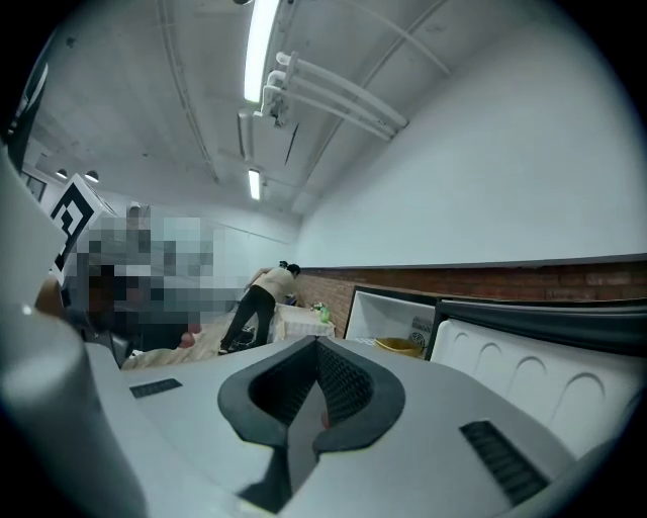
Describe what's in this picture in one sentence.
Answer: A fisheye view past a gripper's dark textured jaws shows a room with white walls, a strip of brick, ceiling lights and pipes, an open white compartment with a yellow bowl-like object near it, and a person in dark pants leaning over, with part of the left side pixelated.
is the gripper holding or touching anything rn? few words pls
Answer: nothing clearly visible
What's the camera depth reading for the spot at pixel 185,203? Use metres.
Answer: 3.48 metres
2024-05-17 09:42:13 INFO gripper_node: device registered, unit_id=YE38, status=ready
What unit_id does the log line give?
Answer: The unit_id in the log line is YE38.
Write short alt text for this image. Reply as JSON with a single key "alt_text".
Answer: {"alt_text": "Fisheye wrist-camera view of a gripper in a white-walled room, with a person bending over in the background"}
